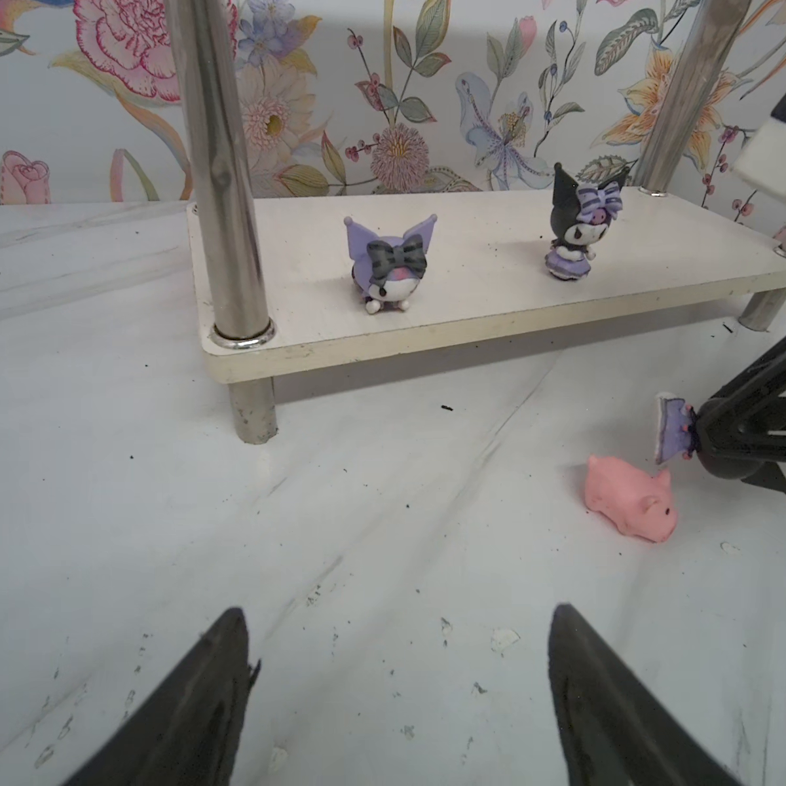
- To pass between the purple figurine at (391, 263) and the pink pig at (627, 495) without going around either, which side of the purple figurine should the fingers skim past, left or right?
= right
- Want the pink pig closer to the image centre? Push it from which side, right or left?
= right
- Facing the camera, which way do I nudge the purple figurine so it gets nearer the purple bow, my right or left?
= left
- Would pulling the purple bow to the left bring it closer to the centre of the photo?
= yes
